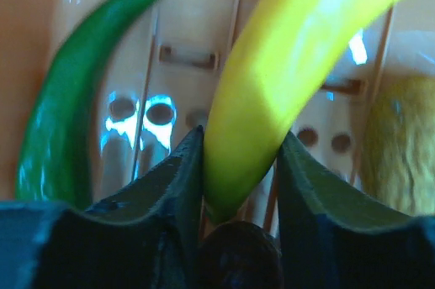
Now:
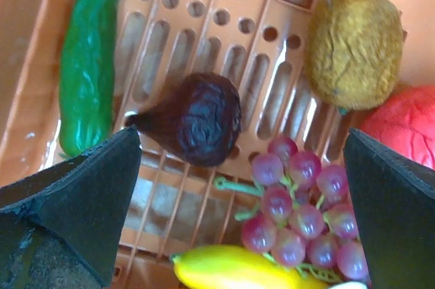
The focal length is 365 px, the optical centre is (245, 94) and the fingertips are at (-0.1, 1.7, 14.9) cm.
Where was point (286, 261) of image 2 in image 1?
out of view
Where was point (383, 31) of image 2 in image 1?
out of view
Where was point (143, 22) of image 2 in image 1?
[127, 150]
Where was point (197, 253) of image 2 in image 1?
out of view
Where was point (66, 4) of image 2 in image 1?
[5, 168]
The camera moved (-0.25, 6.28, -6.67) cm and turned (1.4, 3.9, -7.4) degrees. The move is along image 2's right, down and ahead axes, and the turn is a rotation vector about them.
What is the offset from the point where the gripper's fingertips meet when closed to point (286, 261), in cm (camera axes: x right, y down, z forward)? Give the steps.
Match in image 1: out of view, so can't triangulate
Depth by eye ≈ 18.9 cm
Right of the camera ≈ 2.1 cm
Down from the camera ≈ 8.8 cm
From the fingertips = (right, down, depth) - fingertips = (2.1, 8.8, 18.9) - (-0.1, 1.7, 14.9) = (2.2, 7.1, 4.0) cm
Between the fingers? no
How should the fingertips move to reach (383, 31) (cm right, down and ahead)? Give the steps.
Match in image 1: out of view, so can't triangulate
Depth by eye ≈ 18.5 cm
Right of the camera = (x - centre x) · depth / focal length = (383 - 245) · 18.5 / 365 = 7.0 cm
Down from the camera = (y - centre y) · depth / focal length = (31 - 94) · 18.5 / 365 = -3.2 cm
From the fingertips = (right, down, depth) - fingertips = (7.0, -3.2, 18.5) - (-0.1, 1.7, 14.9) = (7.1, -4.9, 3.6) cm
Between the fingers? no
